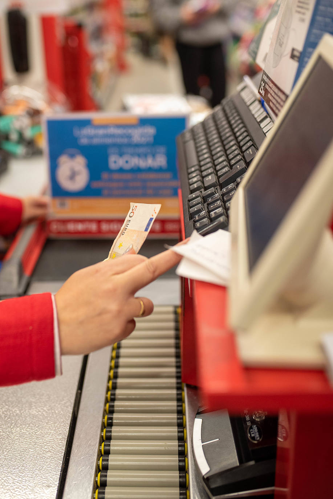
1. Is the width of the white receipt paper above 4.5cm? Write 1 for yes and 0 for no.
1
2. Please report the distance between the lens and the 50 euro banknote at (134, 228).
91.3cm
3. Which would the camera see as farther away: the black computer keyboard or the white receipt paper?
The black computer keyboard
